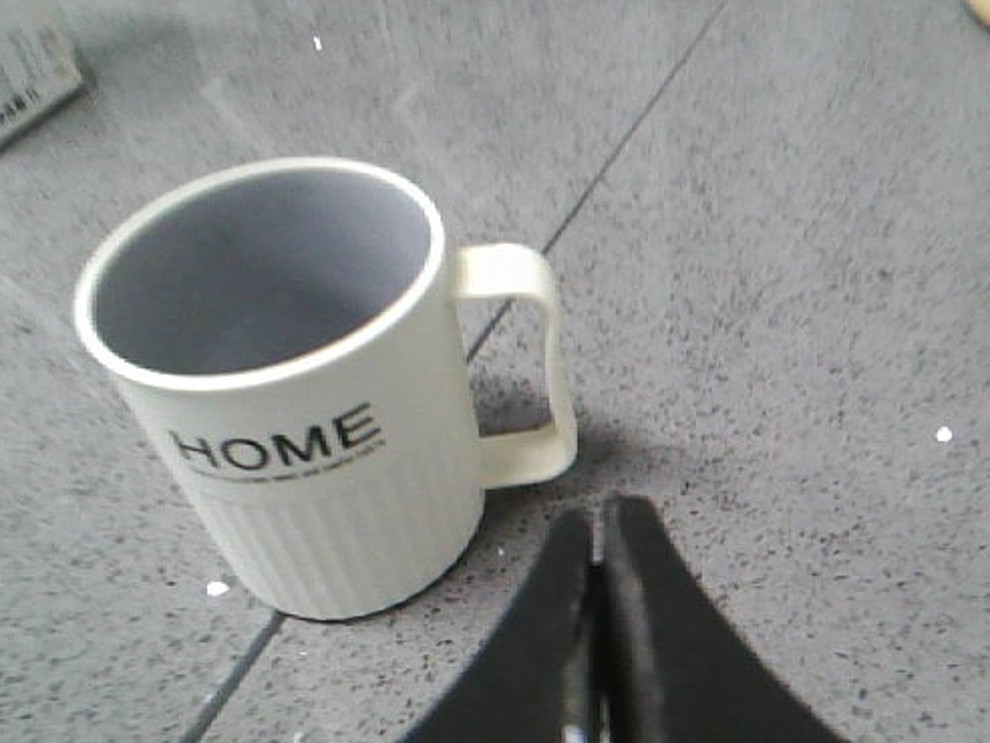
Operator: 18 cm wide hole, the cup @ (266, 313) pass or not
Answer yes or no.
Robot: Yes.
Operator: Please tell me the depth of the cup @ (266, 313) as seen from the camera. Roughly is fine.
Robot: 27 cm.
